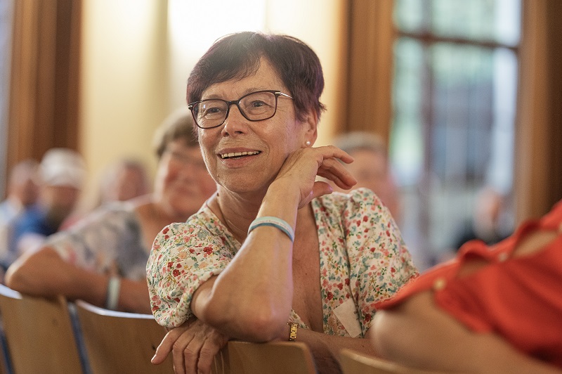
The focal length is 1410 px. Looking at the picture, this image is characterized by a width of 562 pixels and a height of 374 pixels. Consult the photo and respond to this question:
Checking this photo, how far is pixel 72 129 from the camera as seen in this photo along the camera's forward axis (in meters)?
14.3

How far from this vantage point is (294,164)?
3.72 meters

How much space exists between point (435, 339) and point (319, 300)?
1.84 metres

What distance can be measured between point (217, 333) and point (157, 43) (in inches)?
474

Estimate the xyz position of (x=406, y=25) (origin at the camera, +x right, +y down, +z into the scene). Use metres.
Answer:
(1.48, -1.90, 16.61)

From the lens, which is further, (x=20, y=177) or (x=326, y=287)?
(x=20, y=177)

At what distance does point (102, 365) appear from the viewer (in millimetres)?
3900

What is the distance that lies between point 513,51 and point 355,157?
10508 millimetres

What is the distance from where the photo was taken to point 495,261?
6.68 feet

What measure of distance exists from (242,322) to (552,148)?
15.4m

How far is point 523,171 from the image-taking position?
17.7m

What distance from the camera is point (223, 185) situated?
3734 mm

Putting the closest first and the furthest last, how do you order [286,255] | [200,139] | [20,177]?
[286,255] → [200,139] → [20,177]

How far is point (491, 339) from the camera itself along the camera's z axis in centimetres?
198

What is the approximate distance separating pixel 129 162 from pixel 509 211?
8.03 metres

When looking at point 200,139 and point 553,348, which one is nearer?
point 553,348

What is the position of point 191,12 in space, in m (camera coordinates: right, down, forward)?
(-0.93, -1.82, 14.64)

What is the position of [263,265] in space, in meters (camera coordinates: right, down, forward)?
(-0.04, 0.17, 3.06)

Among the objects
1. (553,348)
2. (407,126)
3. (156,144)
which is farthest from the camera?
(407,126)

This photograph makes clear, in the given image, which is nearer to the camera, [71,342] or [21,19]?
[71,342]

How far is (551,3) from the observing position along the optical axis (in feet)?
58.2

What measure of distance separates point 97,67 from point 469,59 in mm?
5019

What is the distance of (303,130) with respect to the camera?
4.02m
